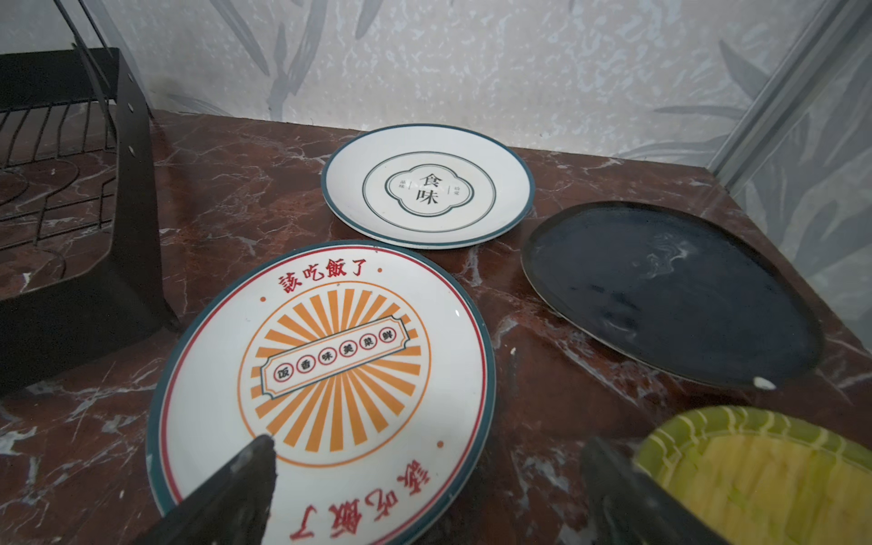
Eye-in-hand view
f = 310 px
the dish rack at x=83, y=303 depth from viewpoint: 14.4cm
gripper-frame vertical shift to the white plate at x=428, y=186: up: 2.3cm
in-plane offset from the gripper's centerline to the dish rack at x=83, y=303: left: 16.3cm; up: 1.2cm
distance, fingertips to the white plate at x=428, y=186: 25.7cm
